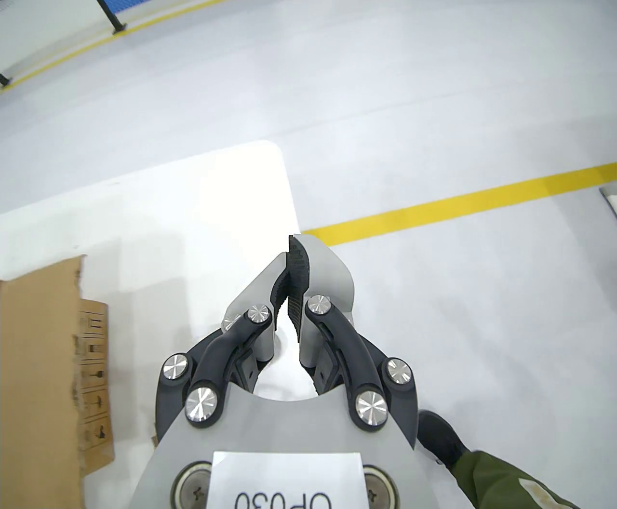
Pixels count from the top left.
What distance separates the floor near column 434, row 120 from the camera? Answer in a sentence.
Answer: Along the camera's viewing axis, the floor near column 434, row 120 is 111.2 cm out.
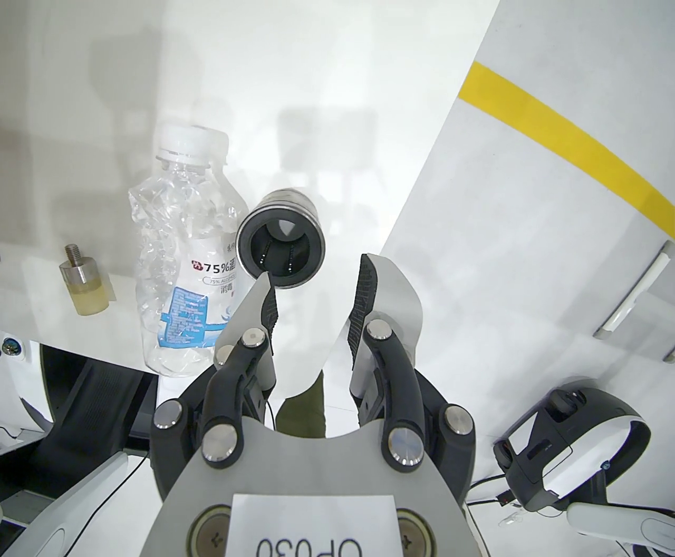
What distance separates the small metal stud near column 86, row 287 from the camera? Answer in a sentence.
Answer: Along the camera's viewing axis, the small metal stud near column 86, row 287 is 21.0 cm out.
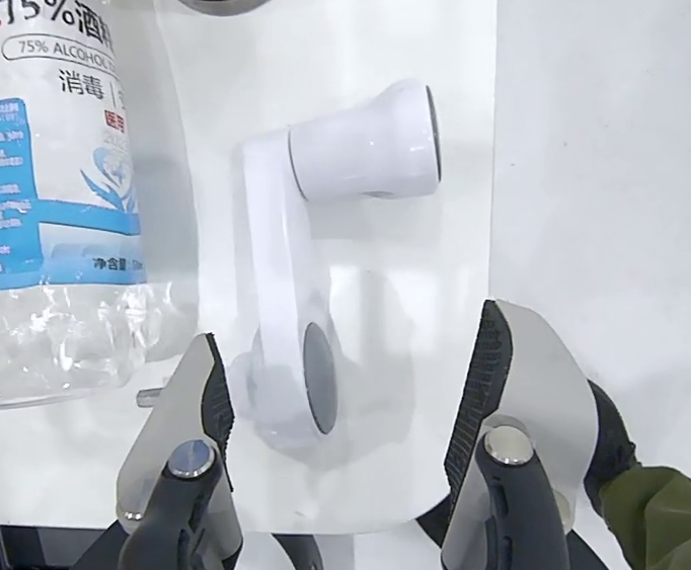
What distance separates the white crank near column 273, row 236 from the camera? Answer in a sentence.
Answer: Along the camera's viewing axis, the white crank near column 273, row 236 is 14.1 cm out.
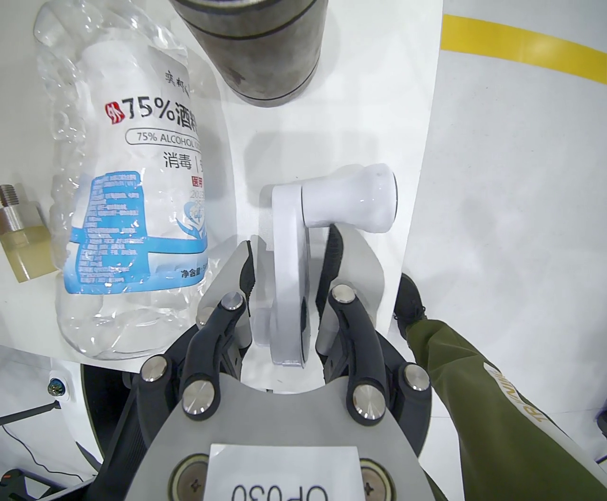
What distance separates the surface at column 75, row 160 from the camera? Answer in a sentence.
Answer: Along the camera's viewing axis, the surface at column 75, row 160 is 12.7 cm out.
